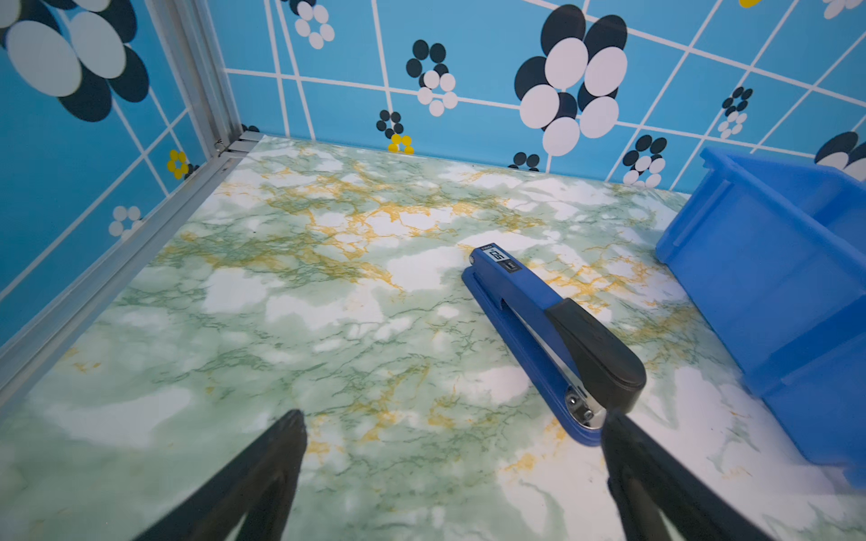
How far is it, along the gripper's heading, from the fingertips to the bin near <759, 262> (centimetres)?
about 15.0 centimetres
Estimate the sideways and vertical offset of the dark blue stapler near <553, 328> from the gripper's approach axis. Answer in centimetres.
right by 6.9 centimetres, then down by 4.1 centimetres
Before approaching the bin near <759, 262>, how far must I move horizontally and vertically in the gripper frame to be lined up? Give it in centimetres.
right by 25.2 centimetres, then down by 2.9 centimetres
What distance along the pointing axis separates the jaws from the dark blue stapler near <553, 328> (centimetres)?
about 9.2 centimetres
